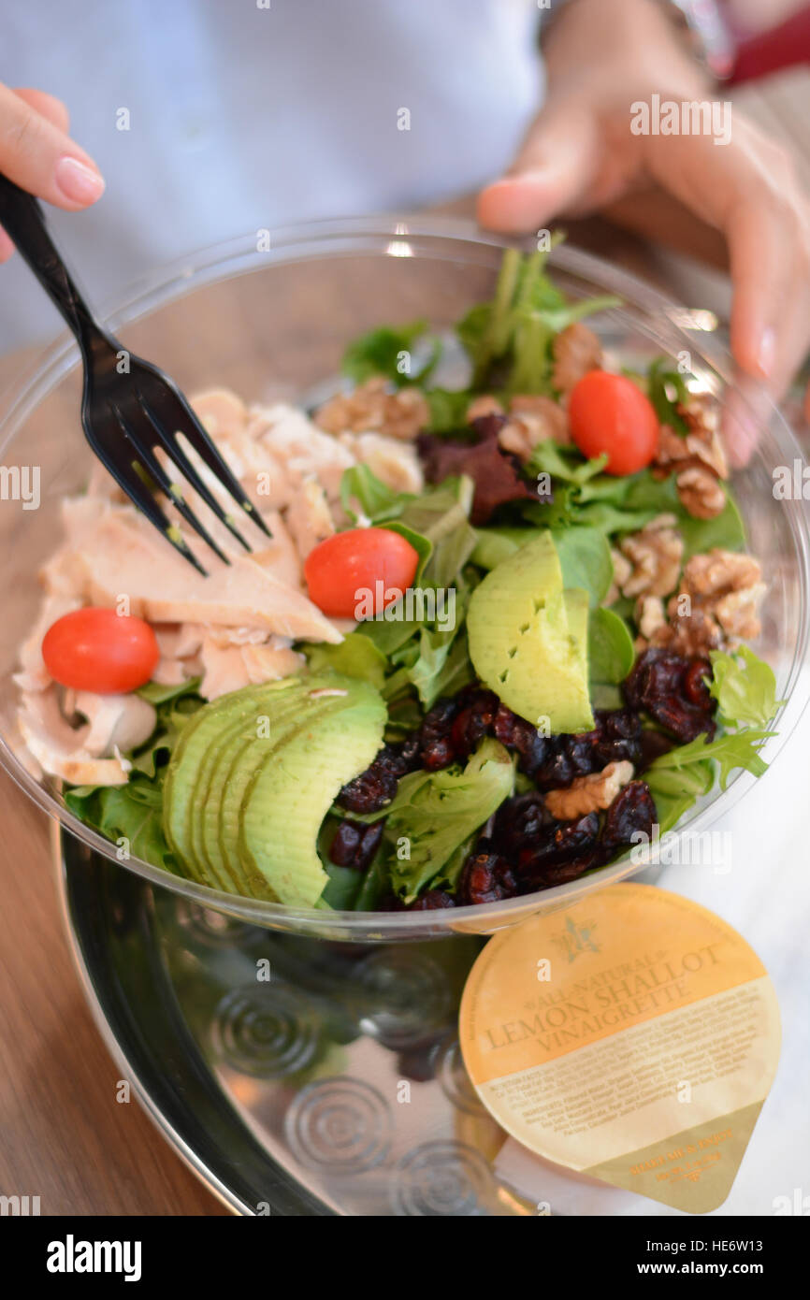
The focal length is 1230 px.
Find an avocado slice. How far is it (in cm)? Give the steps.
Position in the image: (307, 792)
Edges: (266, 877), (359, 680)
Size in pixels = sqrt((359 - 266)**2 + (877 - 680)**2) = 218 px
True size ~ 4.9 cm
Distance = focal length * true size / size in pixels = 1230 * 4.9 / 218 = 27.6 cm
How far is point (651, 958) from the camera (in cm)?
28.7
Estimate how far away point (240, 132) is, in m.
0.433
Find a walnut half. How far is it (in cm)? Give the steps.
Position in the image: (375, 411)
Edges: (316, 413), (429, 411)
Size in pixels = sqrt((429 - 316)**2 + (413 - 411)**2) = 113 px
True size ~ 3.4 cm
Distance = focal length * true size / size in pixels = 1230 * 3.4 / 113 = 37.0 cm
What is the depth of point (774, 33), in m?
0.449
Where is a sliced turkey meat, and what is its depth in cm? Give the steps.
Position in the image: (190, 590)
Edges: (80, 552), (339, 632)
Size in pixels = sqrt((339 - 80)**2 + (632 - 552)**2) = 271 px
True size ~ 6.9 cm
Distance = focal length * true size / size in pixels = 1230 * 6.9 / 271 = 31.3 cm
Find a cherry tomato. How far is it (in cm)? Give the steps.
Position in the image: (100, 652)
Edges: (42, 646), (159, 657)
Size in pixels = sqrt((159 - 42)**2 + (657 - 646)**2) = 118 px
True size ~ 2.9 cm
Distance = focal length * true size / size in pixels = 1230 * 2.9 / 118 = 30.2 cm
